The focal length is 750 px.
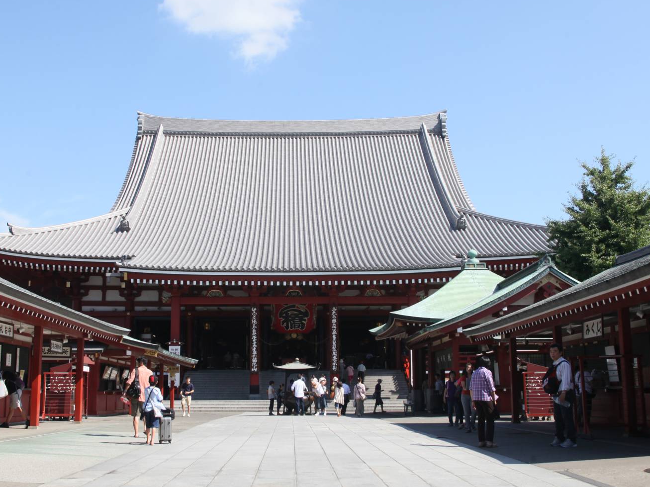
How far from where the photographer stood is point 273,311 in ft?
109

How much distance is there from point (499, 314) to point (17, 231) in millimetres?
21631

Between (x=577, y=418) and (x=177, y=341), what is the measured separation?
19.7 meters

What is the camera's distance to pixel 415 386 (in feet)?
87.1

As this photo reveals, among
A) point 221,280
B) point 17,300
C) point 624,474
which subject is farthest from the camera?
point 221,280

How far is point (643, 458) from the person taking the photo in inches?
378

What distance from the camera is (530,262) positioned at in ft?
103

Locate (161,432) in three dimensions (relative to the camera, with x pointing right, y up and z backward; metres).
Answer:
(-2.90, -3.35, -13.13)

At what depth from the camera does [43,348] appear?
19.1 meters

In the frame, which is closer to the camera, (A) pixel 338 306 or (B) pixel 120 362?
(B) pixel 120 362

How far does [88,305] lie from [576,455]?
2650 cm

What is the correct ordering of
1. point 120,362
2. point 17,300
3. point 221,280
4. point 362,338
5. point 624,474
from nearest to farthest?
point 624,474, point 17,300, point 120,362, point 221,280, point 362,338

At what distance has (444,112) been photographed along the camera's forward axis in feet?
151

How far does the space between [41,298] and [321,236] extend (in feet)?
75.4

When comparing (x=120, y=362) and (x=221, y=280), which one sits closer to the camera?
(x=120, y=362)

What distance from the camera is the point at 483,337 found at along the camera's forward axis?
18.6 meters

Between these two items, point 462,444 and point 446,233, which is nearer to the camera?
point 462,444

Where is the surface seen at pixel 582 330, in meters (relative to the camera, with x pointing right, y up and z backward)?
(5.56, -1.88, -16.43)

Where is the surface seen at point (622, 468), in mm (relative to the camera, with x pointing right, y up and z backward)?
(3430, -2606, -8804)

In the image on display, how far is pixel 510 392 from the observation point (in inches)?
805

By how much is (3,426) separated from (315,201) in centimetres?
2551

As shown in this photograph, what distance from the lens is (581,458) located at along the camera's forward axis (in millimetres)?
10021

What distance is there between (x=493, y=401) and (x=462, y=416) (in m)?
5.77
